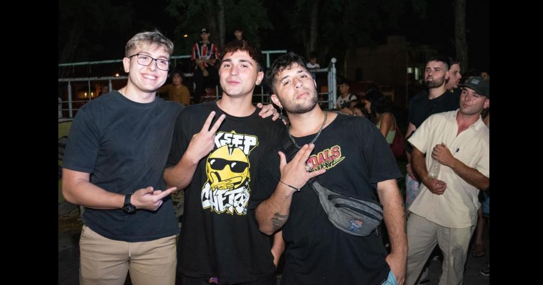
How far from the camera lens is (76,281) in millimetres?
5594

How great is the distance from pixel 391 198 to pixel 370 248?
0.36 metres

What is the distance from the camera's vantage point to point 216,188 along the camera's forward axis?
10.6 feet

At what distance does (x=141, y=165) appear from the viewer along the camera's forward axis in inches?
125

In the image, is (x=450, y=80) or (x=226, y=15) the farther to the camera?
(x=226, y=15)

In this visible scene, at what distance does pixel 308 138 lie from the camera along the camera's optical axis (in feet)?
9.88

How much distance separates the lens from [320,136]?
2.96 metres

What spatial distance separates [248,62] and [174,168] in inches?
41.0

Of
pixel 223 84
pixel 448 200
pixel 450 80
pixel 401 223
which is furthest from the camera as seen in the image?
pixel 450 80

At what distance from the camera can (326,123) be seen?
3041 mm

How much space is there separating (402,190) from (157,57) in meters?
8.38

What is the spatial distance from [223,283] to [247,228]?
44 cm

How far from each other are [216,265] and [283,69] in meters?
1.53

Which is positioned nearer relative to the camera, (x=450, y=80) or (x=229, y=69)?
(x=229, y=69)

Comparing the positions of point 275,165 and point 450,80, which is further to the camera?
point 450,80

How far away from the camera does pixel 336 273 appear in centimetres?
280

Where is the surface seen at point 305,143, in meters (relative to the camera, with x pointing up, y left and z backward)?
(0.00, -0.24, -3.01)

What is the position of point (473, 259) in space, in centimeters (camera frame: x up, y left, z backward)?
(-167, -287, -620)

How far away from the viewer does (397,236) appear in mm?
2877

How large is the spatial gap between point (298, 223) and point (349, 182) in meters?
0.44

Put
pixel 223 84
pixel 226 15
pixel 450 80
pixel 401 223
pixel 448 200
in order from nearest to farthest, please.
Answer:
pixel 401 223
pixel 223 84
pixel 448 200
pixel 450 80
pixel 226 15

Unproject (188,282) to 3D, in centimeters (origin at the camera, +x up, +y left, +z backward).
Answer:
(-107, 63, -333)

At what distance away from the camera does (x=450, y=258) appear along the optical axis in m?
4.36
